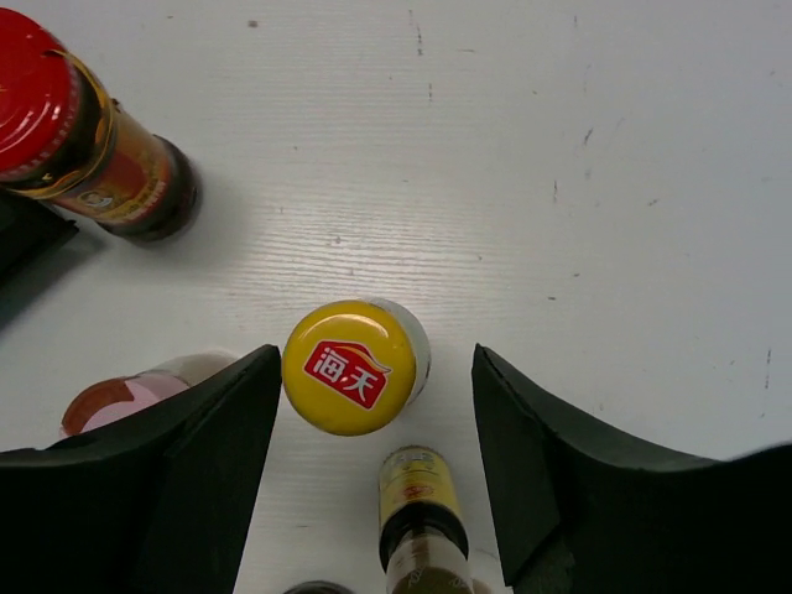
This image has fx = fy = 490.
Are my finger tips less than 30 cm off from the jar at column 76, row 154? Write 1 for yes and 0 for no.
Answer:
1
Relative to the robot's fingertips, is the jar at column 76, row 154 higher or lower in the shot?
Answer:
higher
